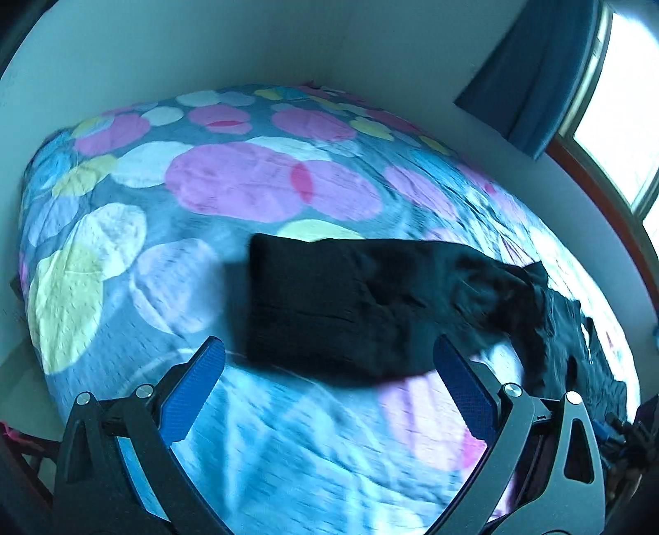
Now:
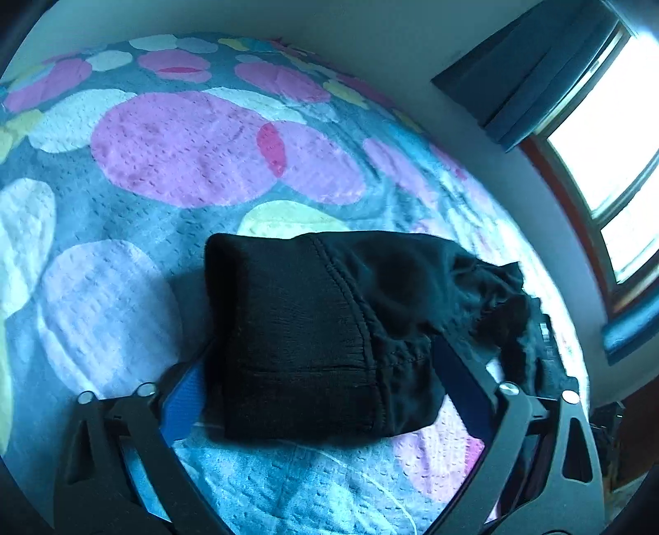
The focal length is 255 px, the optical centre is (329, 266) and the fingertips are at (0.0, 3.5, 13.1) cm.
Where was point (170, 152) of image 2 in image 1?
[225, 187]
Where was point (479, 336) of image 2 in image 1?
[486, 324]
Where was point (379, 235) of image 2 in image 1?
[388, 242]
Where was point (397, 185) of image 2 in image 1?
[413, 203]
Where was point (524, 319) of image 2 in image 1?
[538, 312]
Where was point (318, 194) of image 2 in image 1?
[339, 213]
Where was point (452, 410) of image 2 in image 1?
[448, 393]
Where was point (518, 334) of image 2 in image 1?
[535, 326]
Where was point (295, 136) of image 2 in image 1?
[322, 171]
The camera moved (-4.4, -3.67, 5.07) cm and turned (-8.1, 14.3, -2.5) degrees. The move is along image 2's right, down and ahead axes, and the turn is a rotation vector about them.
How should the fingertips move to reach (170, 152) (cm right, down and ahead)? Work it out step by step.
Same point in image 1: (225, 187)
Lens distortion: too large to triangulate
Depth ≈ 14.1 cm
Right of the camera ≈ -11.3 cm
Down from the camera ≈ -8.1 cm
From the fingertips = (right, down, depth) − fingertips = (-11.3, -8.1, 14.1) − (0.0, 3.5, 13.1) = (-11.3, -11.6, 1.0) cm
Between the fingers? no
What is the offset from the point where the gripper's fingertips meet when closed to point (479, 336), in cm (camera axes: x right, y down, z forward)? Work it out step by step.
Same point in image 1: (486, 324)
Lens distortion: significant, but it mostly cancels in the depth
Without the rotation = (486, 324) rotated by (8.1, -14.3, 2.5) degrees = (405, 287)
Disparity in x = 405 − 479 = -74 px
Pixels from centre = 405 − 329 = 76 px
Depth = (focal length × move right − pixels from centre × move ahead) / disparity = (255 × (-4.4) − 76 × 5.07) / (-74) = (-1122 − 385.32) / (-74) = -1507.32 / (-74) = 20.4 cm
Right of the camera ≈ 14.2 cm
Down from the camera ≈ 6.6 cm
From the fingertips = (right, down, depth) − fingertips = (14.2, 6.6, 20.4) − (0.0, 3.5, 13.1) = (14.2, 3.1, 7.3) cm
Between the fingers? no
